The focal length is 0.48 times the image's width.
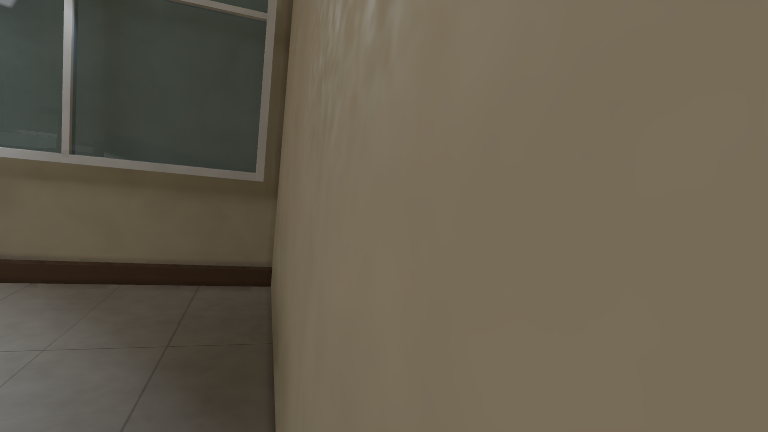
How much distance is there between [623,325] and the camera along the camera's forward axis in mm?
97

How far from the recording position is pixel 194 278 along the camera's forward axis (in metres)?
2.482

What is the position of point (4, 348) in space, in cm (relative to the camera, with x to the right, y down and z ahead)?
(-152.9, 53.4, 152.2)

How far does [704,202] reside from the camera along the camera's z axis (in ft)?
0.267

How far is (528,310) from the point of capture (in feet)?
0.431

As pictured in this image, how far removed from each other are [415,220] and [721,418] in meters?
0.170

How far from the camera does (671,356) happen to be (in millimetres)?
85

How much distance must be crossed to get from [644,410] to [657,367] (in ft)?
0.038

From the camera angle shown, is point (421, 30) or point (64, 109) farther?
point (64, 109)

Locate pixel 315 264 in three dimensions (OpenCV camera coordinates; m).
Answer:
(-0.115, 0.081, 0.634)

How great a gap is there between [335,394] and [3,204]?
281.3cm

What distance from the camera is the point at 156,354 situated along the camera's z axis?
160.3 cm

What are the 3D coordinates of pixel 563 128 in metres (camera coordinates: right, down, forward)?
(0.058, -0.028, 0.122)

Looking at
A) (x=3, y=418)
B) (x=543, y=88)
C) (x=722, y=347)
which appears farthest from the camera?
(x=3, y=418)

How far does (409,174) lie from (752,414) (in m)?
0.197

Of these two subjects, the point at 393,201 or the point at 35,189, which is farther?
the point at 35,189

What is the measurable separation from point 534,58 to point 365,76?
0.275 meters

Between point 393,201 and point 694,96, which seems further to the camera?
point 393,201

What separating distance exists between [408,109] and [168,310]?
2235 millimetres

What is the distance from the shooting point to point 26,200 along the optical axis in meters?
2.227

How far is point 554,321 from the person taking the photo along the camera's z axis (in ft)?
0.392

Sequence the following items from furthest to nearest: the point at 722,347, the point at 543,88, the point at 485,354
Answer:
the point at 485,354 → the point at 543,88 → the point at 722,347

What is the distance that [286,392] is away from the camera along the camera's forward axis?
963mm
